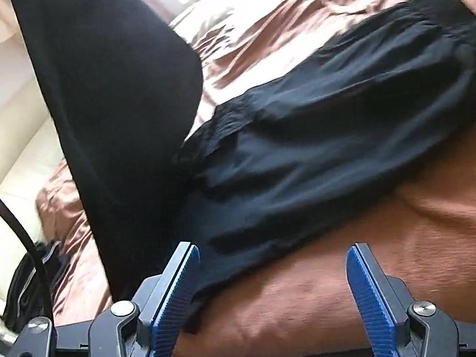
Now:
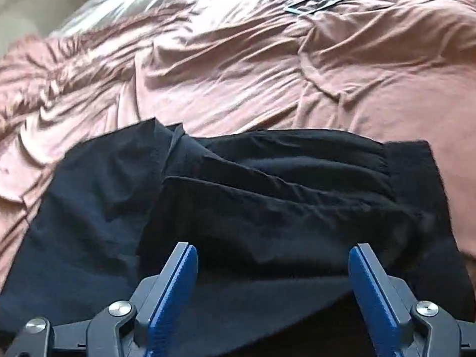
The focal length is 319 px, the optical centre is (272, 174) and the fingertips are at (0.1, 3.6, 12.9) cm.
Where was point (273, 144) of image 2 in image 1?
[333, 49]
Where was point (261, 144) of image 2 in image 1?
[324, 55]
